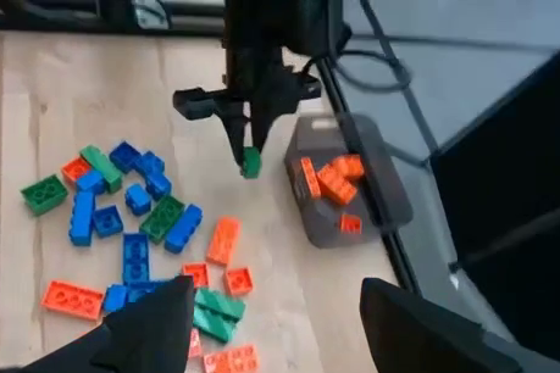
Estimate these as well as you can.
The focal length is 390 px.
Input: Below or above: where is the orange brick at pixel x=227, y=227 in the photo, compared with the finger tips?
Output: above
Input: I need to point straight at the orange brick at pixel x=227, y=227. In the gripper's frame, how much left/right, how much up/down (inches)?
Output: 1.5 inches to the left; 5.7 inches down
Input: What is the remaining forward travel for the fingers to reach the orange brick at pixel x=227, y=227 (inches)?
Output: 16.3 inches
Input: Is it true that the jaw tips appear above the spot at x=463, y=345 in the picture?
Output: yes
